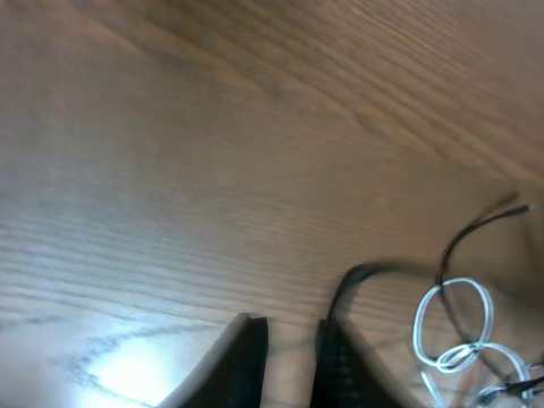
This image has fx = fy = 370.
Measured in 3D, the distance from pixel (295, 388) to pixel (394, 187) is 19.9 centimetres.
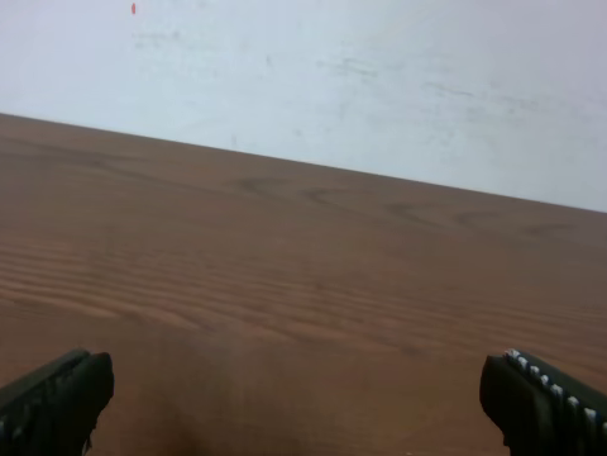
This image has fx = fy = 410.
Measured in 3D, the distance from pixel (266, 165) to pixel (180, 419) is 39.3 centimetres.
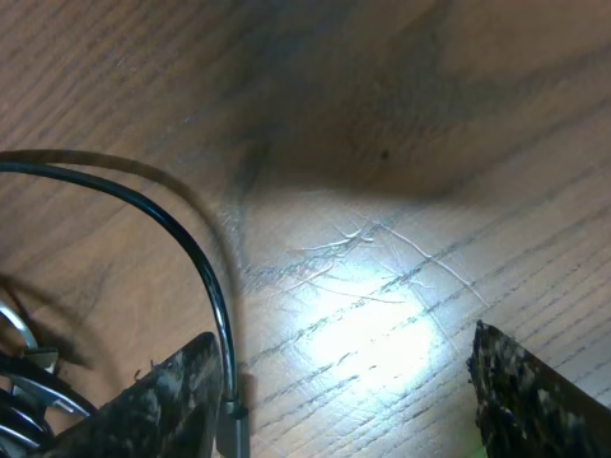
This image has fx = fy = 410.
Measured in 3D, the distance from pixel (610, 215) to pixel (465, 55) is 7.6 centimetres.
